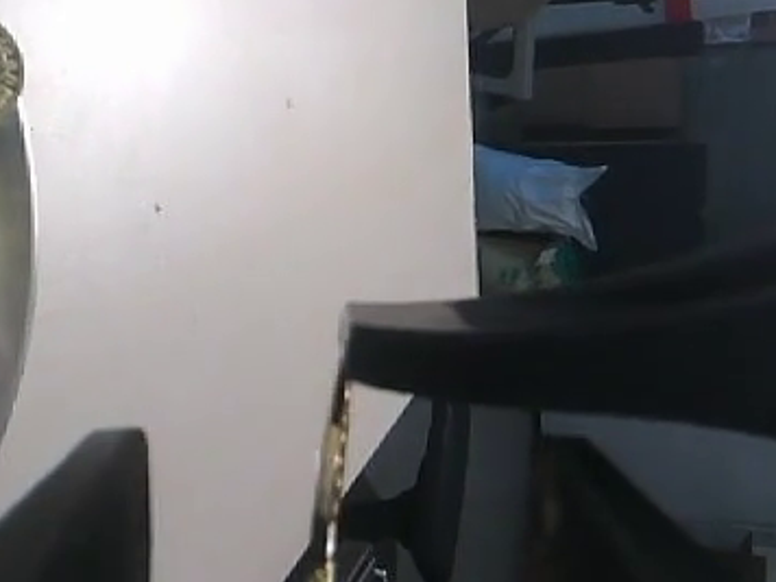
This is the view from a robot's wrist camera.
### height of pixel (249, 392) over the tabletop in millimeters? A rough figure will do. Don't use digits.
Zero millimetres.

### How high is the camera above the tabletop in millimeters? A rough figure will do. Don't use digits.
Two hundred five millimetres.

